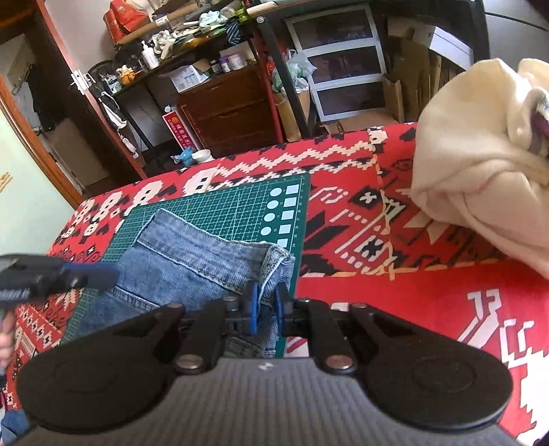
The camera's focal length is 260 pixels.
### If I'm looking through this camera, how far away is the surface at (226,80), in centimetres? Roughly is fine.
~119 centimetres

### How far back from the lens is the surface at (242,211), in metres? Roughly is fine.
~0.28 metres

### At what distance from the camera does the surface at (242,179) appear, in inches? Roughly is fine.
~13 inches

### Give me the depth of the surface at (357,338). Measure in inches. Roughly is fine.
~3 inches

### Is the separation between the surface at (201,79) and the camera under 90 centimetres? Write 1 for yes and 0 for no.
0

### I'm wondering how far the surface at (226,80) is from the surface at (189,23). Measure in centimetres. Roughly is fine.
~42 centimetres

